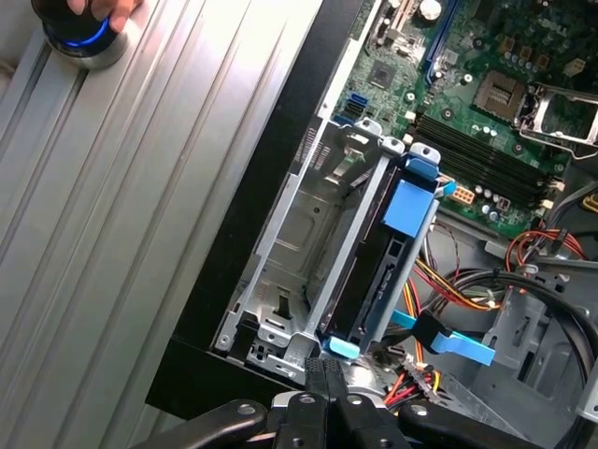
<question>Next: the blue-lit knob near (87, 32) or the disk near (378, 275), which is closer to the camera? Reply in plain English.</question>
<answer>The nearer one is the disk.</answer>
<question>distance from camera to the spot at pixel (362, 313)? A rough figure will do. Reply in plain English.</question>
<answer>It's roughly 20 cm from the lens.</answer>
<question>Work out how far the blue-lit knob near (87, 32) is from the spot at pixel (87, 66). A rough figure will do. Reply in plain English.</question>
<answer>Close to 3 cm.</answer>
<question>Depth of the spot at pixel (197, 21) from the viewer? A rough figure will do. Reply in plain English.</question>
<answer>Roughly 35 cm.</answer>
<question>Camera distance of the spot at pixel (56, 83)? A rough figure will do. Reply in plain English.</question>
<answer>Depth: 35 cm.</answer>
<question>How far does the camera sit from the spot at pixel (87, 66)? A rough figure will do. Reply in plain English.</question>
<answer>The spot at pixel (87, 66) sits about 34 cm away.</answer>
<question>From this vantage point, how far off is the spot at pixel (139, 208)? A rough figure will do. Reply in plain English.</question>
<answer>35 cm or so.</answer>
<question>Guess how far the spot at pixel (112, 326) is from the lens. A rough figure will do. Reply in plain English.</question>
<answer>35 cm, roughly.</answer>
